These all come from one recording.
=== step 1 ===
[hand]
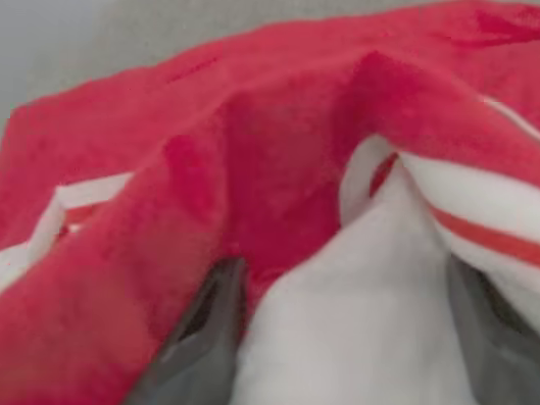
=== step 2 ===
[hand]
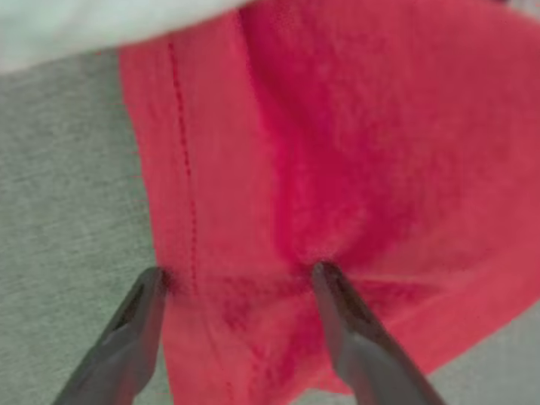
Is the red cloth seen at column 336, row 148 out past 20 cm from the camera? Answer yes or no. no
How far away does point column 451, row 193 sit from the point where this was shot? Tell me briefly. Somewhere near 12.0 cm.
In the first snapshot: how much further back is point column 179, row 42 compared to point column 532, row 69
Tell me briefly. About 7.3 cm.
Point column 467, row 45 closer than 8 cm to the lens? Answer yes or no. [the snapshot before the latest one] no
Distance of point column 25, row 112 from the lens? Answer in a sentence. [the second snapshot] I'd say 9.2 cm.
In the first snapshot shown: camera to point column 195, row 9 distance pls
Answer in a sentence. It's about 23.9 cm away.
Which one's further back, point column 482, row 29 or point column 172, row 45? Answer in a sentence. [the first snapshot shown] Point column 172, row 45 is the farther one.
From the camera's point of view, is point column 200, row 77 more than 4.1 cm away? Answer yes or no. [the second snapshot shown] yes
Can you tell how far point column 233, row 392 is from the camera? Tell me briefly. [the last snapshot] Somewhere near 11.9 cm.
